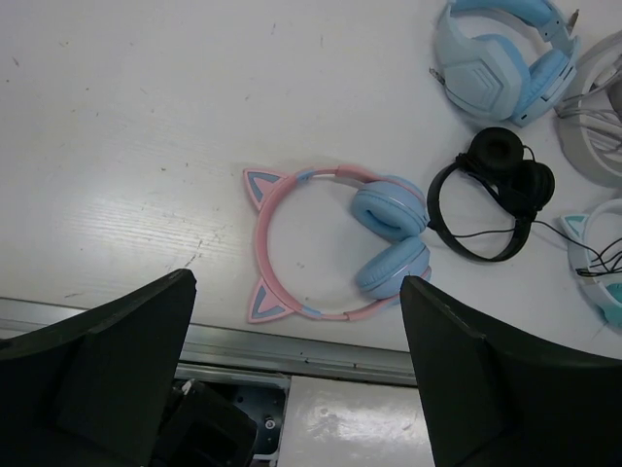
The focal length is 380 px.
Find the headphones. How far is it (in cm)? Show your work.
Location: (387, 204)
Opposite edges: (255, 246), (421, 240)
Size in pixels = √((421 − 255)² + (246 − 240)²) = 166 px
Physical size ≈ 18.8 cm
Depth = focal length × physical size ÷ size in pixels = 380 × 18.8 ÷ 166 = 43.0 cm
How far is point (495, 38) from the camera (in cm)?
46.1
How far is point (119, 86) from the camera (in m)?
0.42
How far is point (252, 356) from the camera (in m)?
0.43
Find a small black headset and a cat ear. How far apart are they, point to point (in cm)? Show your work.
Small black headset: at (523, 182), depth ≈ 50.0 cm
Cat ear: at (259, 182), depth ≈ 44.2 cm
Difference in the image plane ≈ 34.0 cm
Depth difference = 50.0 − 44.2 = 5.8 cm
Total distance = √(difference in the image plane² + depth difference²) = √(34.0² + 5.8²) = 34.5 cm
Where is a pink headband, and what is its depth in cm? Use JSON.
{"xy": [273, 302], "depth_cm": 44.1}
